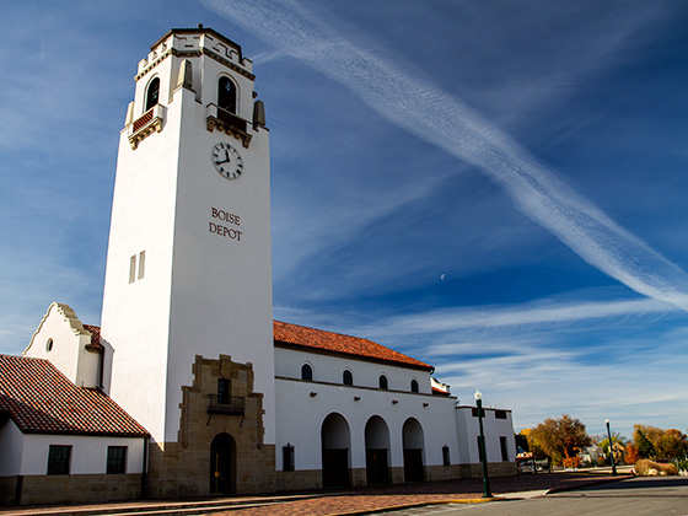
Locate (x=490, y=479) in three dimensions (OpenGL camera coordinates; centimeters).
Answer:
(1125, -1701, -3979)

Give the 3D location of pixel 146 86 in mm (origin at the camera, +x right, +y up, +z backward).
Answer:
(-11926, 10358, -31108)

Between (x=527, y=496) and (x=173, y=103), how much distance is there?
26.5m

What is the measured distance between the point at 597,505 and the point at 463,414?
82.4 feet

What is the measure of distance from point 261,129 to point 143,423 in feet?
59.6

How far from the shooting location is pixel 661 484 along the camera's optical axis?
27.2 metres

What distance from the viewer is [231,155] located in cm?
2967

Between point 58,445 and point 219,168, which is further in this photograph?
point 219,168

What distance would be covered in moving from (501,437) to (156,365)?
109 ft

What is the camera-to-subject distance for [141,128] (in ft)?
97.6

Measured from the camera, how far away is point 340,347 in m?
37.7

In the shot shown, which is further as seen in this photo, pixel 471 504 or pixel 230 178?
pixel 230 178

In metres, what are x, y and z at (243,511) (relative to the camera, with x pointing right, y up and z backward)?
(-3.51, -8.89, -18.07)

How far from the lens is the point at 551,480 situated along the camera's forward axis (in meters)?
34.8

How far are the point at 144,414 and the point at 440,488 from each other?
16.6 meters

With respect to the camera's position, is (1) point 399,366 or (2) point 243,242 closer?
(2) point 243,242

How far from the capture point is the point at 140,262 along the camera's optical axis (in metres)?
27.4

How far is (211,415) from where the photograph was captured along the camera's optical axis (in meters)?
24.7

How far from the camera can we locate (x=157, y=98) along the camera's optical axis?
3037 cm

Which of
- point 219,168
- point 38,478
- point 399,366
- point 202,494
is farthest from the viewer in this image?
point 399,366

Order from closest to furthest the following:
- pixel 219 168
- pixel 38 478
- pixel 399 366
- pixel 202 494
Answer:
pixel 38 478
pixel 202 494
pixel 219 168
pixel 399 366

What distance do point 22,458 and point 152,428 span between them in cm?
532

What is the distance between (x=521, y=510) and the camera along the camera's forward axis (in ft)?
55.5
